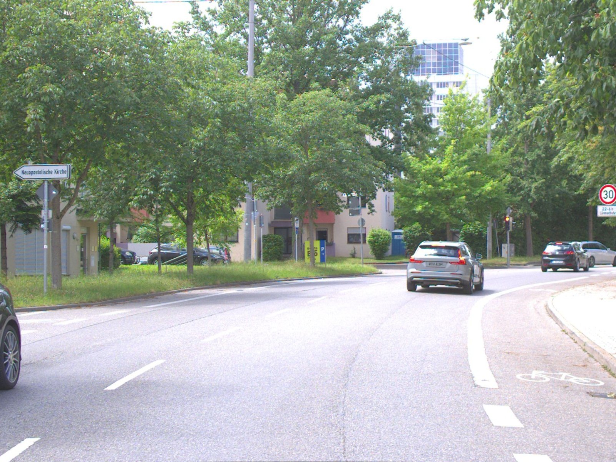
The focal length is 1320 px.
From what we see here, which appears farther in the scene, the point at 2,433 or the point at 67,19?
the point at 67,19

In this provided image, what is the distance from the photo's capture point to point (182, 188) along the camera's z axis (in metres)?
41.9

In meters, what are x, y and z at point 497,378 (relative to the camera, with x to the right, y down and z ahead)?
(2.22, 1.72, 15.53)

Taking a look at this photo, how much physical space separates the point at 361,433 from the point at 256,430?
850mm

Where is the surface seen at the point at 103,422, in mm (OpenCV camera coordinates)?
(-1687, 1572, 10872)

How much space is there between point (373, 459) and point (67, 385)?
5316 mm

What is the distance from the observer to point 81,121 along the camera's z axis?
31530mm

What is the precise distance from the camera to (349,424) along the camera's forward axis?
11.0m

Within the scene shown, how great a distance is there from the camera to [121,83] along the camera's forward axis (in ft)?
112

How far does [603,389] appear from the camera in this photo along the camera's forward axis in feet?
49.5

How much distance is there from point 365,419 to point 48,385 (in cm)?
408

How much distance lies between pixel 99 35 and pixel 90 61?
1.50 metres

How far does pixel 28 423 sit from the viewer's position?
10934 millimetres

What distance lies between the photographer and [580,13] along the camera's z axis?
16.6 m

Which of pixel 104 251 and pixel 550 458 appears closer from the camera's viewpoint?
pixel 550 458

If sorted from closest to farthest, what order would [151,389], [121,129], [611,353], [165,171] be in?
1. [151,389]
2. [611,353]
3. [121,129]
4. [165,171]

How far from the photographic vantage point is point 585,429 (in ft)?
37.4

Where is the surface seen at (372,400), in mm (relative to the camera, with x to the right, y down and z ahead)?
(629, 1642, 12902)

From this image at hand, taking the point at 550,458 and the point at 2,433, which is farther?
the point at 2,433

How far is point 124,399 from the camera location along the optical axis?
41.0ft

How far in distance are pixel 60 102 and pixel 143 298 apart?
6886 millimetres

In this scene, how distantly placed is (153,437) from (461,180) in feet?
230

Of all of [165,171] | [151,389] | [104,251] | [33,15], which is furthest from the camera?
[104,251]
